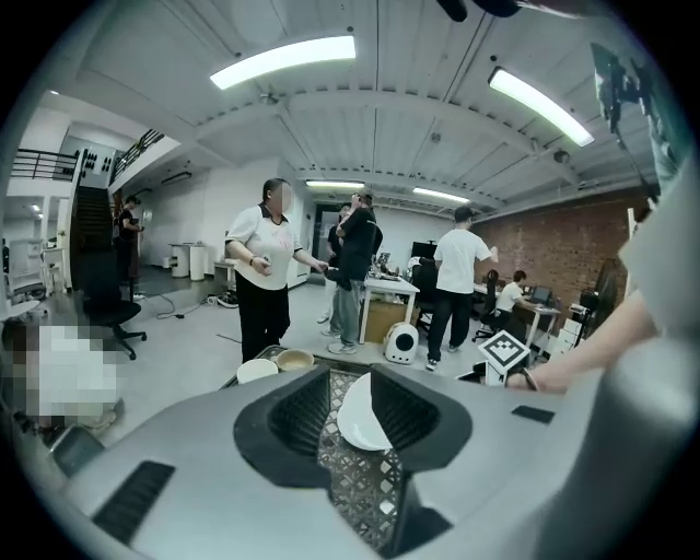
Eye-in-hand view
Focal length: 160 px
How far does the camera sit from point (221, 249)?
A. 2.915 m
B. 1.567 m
A
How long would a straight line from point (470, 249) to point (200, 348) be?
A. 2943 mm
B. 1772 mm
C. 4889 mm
A
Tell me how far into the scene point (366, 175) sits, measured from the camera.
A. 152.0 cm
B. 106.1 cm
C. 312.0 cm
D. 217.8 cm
C
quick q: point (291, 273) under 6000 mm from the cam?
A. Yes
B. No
A
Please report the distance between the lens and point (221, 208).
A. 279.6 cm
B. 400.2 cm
A
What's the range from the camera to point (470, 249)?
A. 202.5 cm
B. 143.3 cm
B
